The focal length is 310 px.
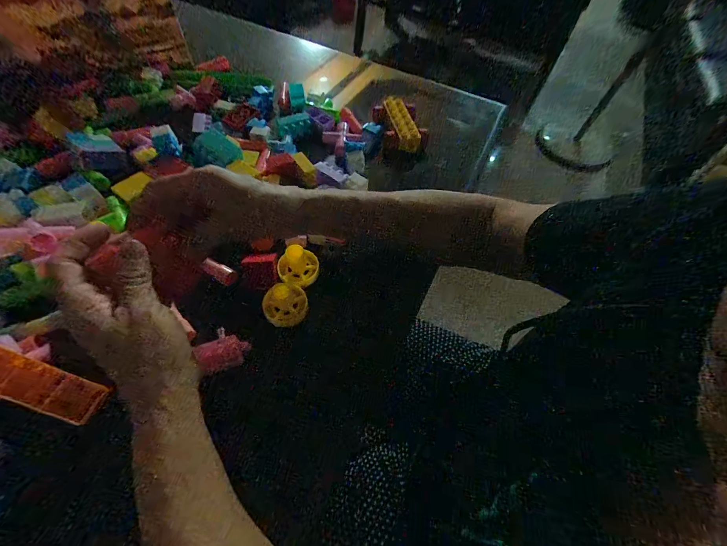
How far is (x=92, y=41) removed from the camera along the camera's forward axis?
0.486 meters

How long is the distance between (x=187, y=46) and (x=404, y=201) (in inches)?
21.12

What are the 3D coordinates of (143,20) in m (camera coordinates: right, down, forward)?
(-0.355, -0.407, 0.503)

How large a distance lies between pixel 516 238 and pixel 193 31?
0.619 m

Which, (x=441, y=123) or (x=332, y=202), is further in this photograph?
(x=441, y=123)

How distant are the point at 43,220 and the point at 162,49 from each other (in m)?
0.384

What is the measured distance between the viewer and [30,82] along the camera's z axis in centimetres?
45.6

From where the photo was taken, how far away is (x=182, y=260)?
1.024 feet

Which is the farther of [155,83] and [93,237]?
[155,83]

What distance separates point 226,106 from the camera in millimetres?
489

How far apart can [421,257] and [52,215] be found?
1.332 ft

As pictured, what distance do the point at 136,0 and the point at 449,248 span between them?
24.50 inches

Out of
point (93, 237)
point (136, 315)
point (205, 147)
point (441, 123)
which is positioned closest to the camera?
point (136, 315)

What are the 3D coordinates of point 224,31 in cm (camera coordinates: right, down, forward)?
(-23.6, -40.8, 52.9)

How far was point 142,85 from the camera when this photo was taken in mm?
513

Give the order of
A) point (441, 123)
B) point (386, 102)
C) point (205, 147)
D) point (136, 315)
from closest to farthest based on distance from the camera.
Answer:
point (136, 315), point (205, 147), point (441, 123), point (386, 102)

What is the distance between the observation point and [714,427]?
24.8 centimetres

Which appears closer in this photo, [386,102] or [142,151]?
[142,151]

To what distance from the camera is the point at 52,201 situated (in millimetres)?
355

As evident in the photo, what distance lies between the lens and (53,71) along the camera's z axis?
47.1 centimetres

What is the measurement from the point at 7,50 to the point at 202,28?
26.2cm

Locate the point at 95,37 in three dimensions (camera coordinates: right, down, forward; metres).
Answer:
(-0.417, -0.366, 0.486)

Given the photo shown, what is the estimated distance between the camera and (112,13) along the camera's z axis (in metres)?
0.483
